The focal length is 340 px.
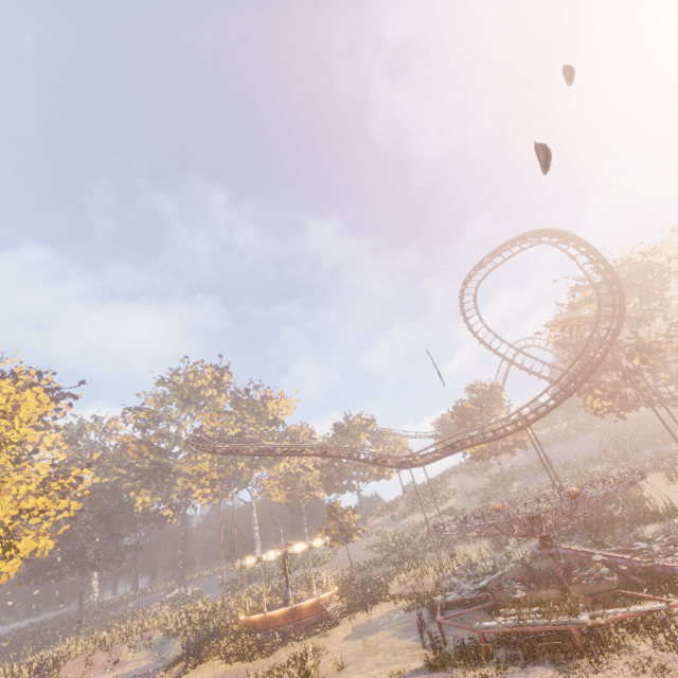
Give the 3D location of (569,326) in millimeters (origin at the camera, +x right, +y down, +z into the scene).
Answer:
(22387, -1184, 32938)

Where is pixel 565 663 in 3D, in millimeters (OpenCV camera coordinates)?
(6401, 9189, 9594)

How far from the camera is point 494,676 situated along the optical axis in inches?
396

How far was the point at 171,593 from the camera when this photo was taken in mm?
55938

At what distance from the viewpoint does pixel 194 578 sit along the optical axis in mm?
63969

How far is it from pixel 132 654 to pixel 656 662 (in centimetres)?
4091

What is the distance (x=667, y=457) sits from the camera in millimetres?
37562

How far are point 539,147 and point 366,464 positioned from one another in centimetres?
6151

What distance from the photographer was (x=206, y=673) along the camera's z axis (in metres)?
18.9

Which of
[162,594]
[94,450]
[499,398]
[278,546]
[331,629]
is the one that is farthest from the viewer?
[94,450]

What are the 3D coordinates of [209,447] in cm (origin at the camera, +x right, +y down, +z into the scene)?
(-1534, 1283, 4006)

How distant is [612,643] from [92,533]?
6351 cm

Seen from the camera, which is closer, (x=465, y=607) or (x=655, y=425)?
(x=465, y=607)

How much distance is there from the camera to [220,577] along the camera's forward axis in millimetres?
61406

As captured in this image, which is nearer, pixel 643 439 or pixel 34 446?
pixel 643 439

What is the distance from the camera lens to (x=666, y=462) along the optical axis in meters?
36.0

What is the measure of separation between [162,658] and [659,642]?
118ft

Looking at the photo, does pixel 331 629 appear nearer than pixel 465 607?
No

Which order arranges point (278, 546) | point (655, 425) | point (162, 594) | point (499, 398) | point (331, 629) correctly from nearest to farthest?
point (331, 629) < point (278, 546) < point (499, 398) < point (655, 425) < point (162, 594)

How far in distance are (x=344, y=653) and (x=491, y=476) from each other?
166 feet

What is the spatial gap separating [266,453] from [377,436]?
151 feet

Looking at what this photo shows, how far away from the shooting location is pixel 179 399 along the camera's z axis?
213ft

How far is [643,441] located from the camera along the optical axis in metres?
45.5
